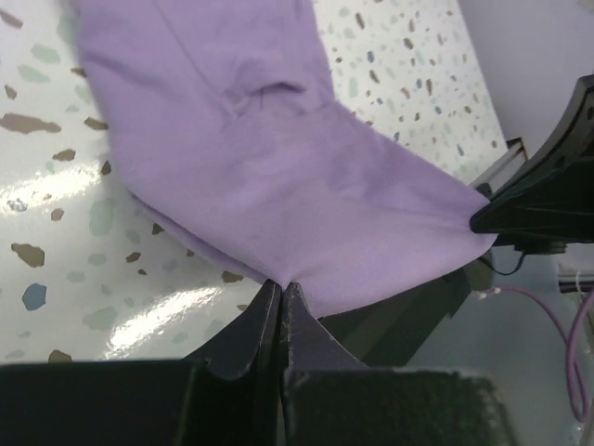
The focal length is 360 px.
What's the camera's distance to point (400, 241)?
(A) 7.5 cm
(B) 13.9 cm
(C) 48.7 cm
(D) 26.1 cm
D
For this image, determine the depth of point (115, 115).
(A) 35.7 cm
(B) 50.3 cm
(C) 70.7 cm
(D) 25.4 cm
D
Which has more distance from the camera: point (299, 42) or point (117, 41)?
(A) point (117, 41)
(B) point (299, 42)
B
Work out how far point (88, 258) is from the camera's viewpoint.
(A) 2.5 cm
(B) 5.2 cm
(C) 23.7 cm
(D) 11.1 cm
C
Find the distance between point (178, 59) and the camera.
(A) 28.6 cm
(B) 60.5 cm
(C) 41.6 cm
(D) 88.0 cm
A
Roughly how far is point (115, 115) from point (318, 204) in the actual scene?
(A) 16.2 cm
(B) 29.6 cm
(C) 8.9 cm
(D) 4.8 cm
A
